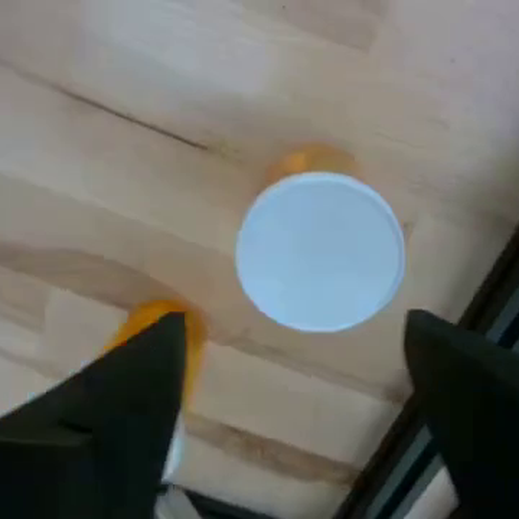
In reality, the orange bottle at pixel (319,251) is two inches wide.
From where the picture was taken, the orange bottle at pixel (319,251) is about five inches away.
